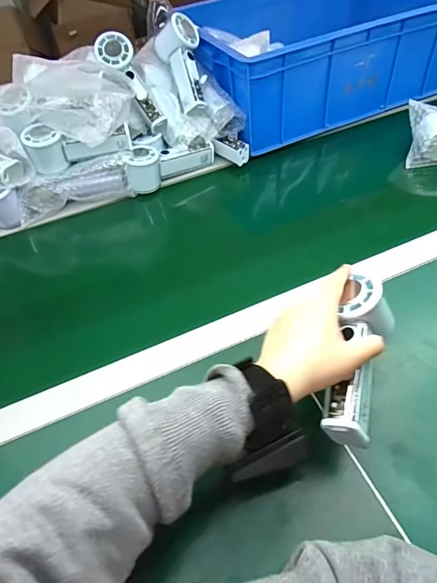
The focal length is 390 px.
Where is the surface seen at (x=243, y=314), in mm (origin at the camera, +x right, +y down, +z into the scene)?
(30, 27, 472)

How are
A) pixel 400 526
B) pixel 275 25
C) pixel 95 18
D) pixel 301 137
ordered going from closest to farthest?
pixel 400 526, pixel 301 137, pixel 275 25, pixel 95 18

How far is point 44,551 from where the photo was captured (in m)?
0.22

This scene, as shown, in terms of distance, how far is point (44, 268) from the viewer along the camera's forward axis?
2.199ft

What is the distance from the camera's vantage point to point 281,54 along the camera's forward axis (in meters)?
0.59

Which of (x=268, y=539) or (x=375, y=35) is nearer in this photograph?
(x=268, y=539)

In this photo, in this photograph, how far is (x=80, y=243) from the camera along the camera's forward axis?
66.7 cm

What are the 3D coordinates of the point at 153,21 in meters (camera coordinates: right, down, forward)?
(-0.116, -0.476, 0.694)

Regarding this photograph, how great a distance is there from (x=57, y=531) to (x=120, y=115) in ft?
1.77

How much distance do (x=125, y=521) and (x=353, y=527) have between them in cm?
20.3

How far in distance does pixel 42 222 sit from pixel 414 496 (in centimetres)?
61.4

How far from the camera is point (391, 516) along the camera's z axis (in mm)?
332

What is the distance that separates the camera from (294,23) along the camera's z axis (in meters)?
0.87

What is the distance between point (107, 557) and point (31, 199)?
529 mm

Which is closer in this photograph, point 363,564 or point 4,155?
point 363,564

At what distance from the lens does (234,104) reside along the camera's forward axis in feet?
2.15

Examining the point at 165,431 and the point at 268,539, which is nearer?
the point at 165,431

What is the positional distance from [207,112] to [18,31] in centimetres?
193.2

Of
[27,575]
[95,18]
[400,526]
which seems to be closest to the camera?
[27,575]

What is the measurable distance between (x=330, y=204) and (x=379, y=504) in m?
0.56

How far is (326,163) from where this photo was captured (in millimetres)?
738

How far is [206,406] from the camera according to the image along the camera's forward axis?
0.924ft

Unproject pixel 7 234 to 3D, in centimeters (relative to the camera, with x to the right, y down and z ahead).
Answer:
(-33.9, -9.1, 63.2)
